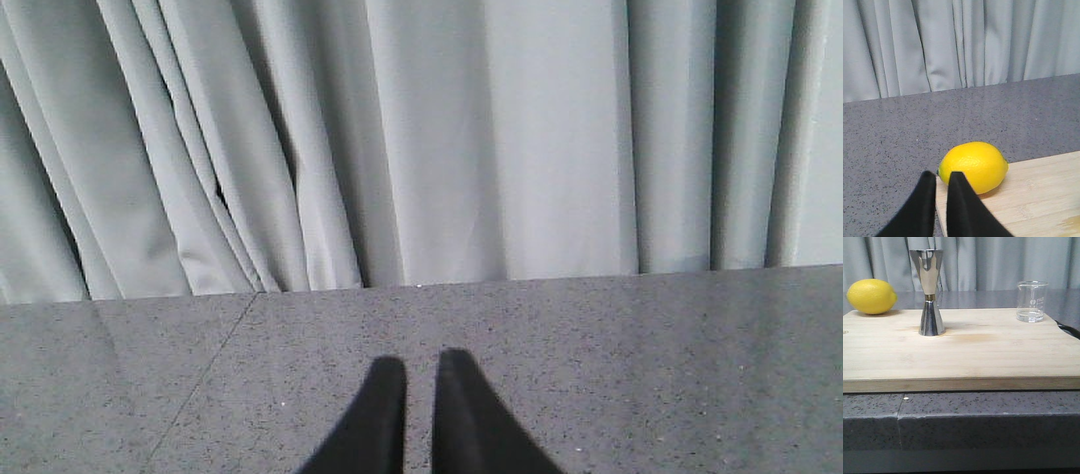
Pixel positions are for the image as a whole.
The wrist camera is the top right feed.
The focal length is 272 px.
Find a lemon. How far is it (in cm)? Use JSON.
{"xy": [974, 167], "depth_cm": 33.1}
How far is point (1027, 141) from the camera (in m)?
0.495
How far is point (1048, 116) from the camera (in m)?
0.570
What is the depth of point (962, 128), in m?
0.537
